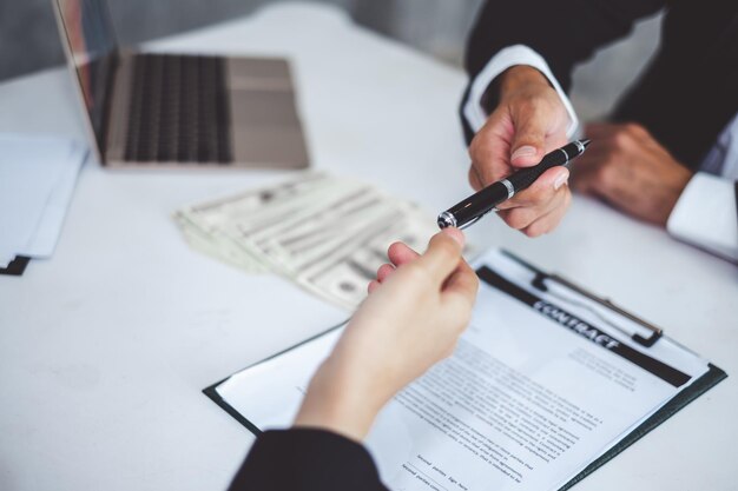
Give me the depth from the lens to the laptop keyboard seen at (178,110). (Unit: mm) The laptop keyboard seen at (178,110) sits about 1010 millimeters away.
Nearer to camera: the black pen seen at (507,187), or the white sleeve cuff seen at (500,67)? The black pen, by the look of it.
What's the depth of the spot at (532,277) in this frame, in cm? I'd estimate 86.3 centimeters.
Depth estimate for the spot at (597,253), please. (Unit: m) I'd estimate 0.917 meters.
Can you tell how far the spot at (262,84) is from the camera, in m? Looks like 1.101 meters.
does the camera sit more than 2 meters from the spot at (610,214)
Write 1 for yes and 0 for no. 0
